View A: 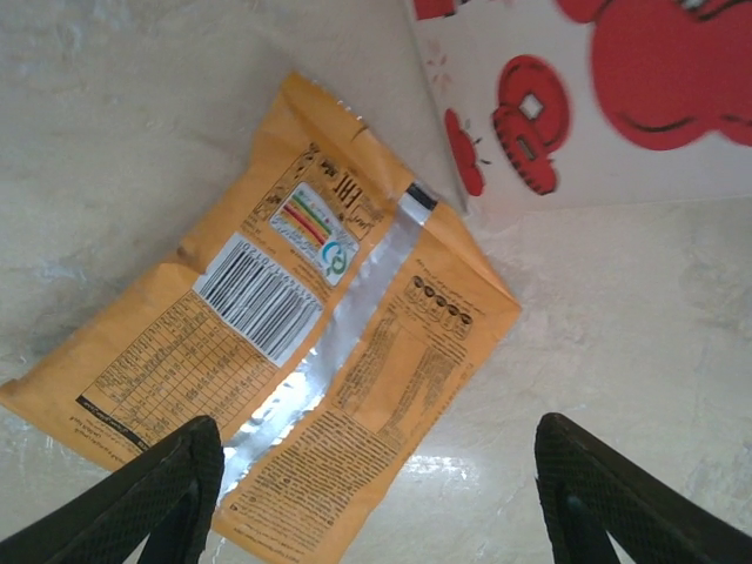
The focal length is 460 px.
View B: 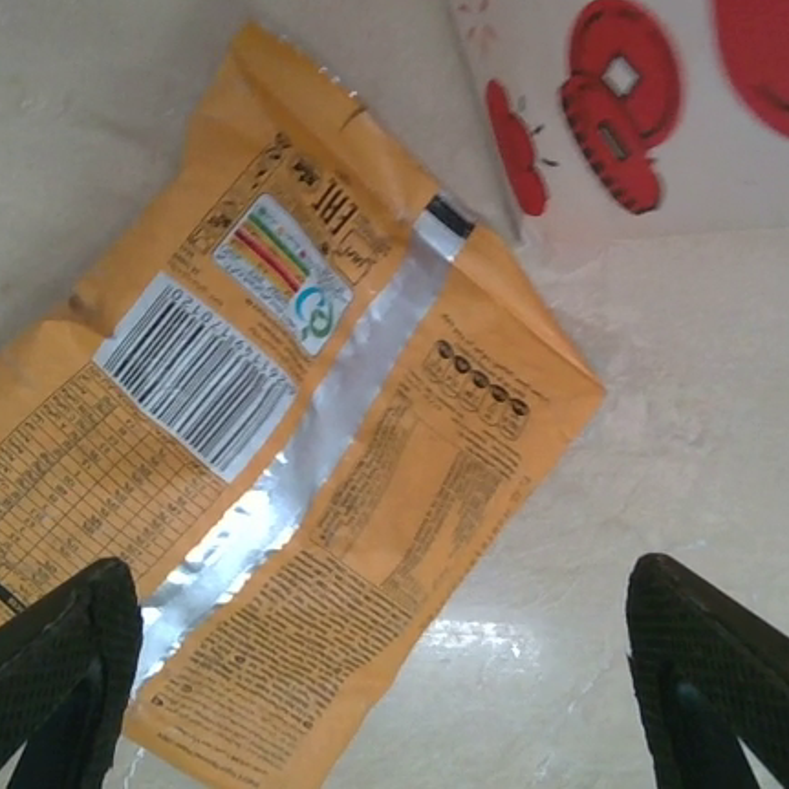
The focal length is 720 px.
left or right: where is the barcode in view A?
Left
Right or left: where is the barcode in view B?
Left
